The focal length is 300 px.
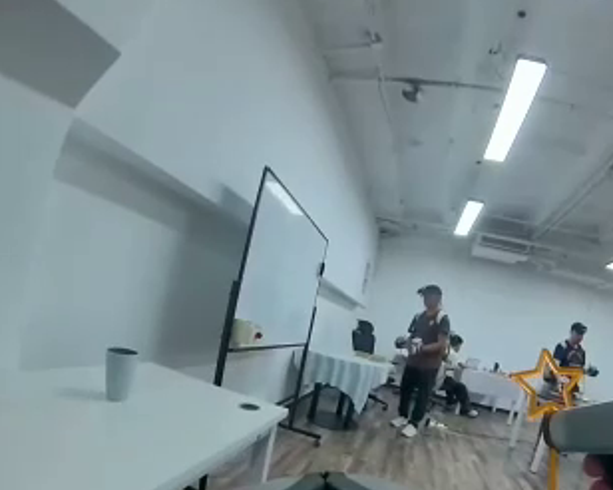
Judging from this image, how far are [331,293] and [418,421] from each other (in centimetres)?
179.7

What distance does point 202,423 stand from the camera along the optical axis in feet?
1.931

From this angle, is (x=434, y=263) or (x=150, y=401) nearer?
(x=150, y=401)

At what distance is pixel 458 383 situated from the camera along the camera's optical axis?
4054mm

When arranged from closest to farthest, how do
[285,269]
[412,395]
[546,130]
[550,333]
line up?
[285,269] < [546,130] < [412,395] < [550,333]

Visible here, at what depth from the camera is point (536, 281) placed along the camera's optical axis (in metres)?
4.681

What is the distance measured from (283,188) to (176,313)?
85.5cm

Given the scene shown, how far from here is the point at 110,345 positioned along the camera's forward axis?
1035 millimetres

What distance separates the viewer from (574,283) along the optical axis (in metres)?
4.476

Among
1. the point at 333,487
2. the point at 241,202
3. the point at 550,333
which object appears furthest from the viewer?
the point at 550,333

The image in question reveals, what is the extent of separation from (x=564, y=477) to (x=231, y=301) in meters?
3.625

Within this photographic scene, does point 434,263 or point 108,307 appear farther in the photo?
point 434,263

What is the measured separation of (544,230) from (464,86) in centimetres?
355.1

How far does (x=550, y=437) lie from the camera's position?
11.6 centimetres

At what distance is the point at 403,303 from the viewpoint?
5.122 m

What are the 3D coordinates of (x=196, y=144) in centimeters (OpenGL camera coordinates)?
(-45.1, 43.0, -125.0)

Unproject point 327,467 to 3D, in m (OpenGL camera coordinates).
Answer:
(0.146, -1.564, -1.749)

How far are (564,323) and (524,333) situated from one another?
2.783 feet

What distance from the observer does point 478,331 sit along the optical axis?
4684mm

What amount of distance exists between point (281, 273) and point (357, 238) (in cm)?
255.2

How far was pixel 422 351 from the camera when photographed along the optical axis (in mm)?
2884

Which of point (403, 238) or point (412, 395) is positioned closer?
point (412, 395)

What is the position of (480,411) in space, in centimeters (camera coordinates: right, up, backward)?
(306.8, -272.5, -418.8)
